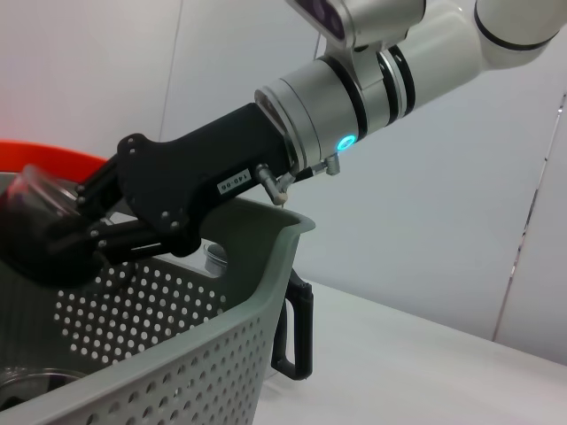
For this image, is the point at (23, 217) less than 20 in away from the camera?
yes
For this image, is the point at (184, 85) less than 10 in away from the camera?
no
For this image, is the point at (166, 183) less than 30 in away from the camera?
yes
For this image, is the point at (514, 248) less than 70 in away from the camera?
yes
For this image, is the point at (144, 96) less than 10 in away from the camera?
no
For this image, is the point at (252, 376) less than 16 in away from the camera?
yes
